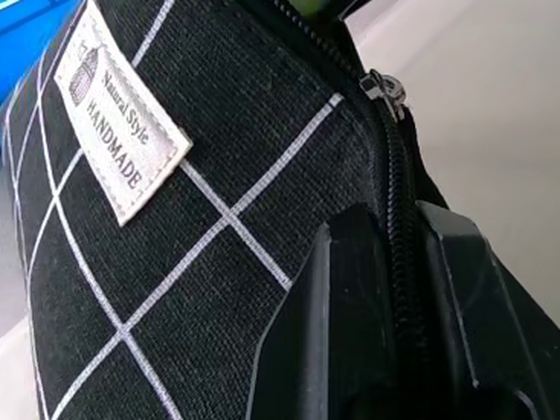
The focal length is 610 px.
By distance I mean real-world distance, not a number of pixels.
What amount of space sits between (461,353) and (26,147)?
0.173 metres

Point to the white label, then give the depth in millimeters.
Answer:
(116, 133), 151 millimeters

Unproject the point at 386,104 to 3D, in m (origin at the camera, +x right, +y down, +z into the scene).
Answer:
(0.019, -0.018, 0.103)

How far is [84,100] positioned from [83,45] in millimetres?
15

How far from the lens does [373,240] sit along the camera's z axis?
7.9 centimetres

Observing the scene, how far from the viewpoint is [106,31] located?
0.155 meters

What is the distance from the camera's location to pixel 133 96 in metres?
0.145

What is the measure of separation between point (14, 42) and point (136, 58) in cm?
33.3

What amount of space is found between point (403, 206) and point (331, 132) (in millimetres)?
24

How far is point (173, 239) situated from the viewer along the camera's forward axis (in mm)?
131

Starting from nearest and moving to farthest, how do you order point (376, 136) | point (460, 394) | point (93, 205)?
point (460, 394)
point (376, 136)
point (93, 205)

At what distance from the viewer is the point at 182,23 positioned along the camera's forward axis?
131mm

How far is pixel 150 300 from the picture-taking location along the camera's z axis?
0.134 metres

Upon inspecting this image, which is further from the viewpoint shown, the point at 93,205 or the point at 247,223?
the point at 93,205

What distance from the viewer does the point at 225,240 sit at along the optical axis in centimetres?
12.1

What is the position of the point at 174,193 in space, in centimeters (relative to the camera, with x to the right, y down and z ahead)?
(-2.2, -0.4, 13.1)

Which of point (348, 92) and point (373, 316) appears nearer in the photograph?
point (373, 316)

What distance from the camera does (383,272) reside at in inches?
2.89
